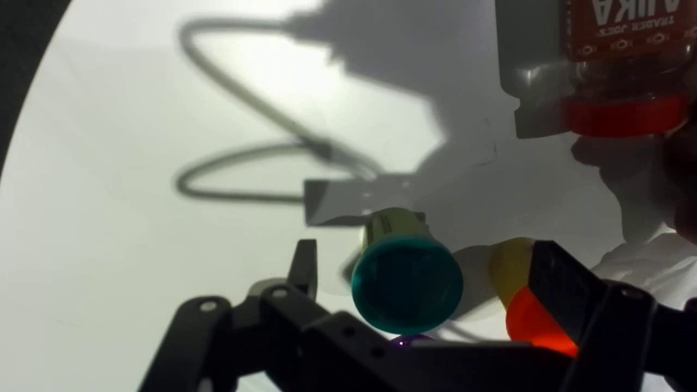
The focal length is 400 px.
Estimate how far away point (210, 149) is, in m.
0.22
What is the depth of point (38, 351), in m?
0.27
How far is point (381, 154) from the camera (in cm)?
21.8
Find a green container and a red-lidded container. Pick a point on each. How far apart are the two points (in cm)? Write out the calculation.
Green container: at (407, 275), depth ≈ 17.3 cm
Red-lidded container: at (630, 36), depth ≈ 15.3 cm
Gap in the image plane ≈ 12.7 cm
Depth gap = 17.3 - 15.3 = 2.0 cm
Total distance = sqrt(gap in the image plane^2 + depth gap^2) = sqrt(12.7^2 + 2.0^2) = 12.9 cm
